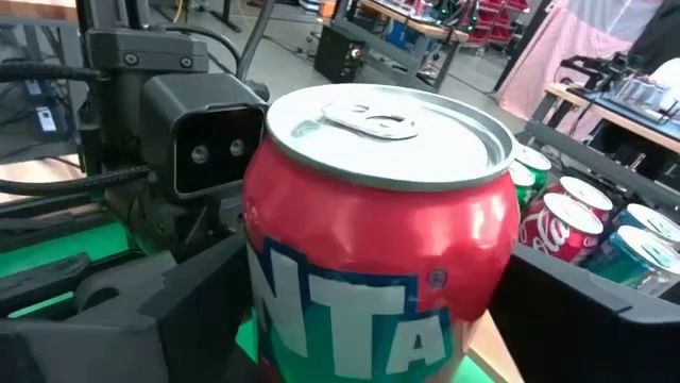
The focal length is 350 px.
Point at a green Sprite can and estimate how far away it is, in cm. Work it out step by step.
Location: (529, 157)
Edges: (524, 146), (545, 182)
Apparent size = √((545 - 524)² + (182 - 146)²) = 42 px
Real size ≈ 4.7 cm
Depth = focal length · real size / apparent size = 350 · 4.7 / 42 = 39.2 cm
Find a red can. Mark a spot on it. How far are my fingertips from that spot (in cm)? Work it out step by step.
Where the fingertips would meet: pixel (371, 247), depth ≈ 10.9 cm
Red can: pixel (380, 216), depth ≈ 6.3 cm
Forward = object depth - fingertip depth = 6.3 - 10.9 = -4.6 cm
Right of the fingertips ≈ -0.3 cm
Down from the fingertips ≈ -1.3 cm
Distance = √(forward² + right² + down²) = √((-4.6)² + (-0.3)² + (-1.3)²) = 4.8 cm
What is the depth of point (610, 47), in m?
3.575
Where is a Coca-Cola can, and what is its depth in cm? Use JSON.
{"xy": [560, 228], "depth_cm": 30.3}
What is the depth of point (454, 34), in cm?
315.8
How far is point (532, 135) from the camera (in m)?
2.704
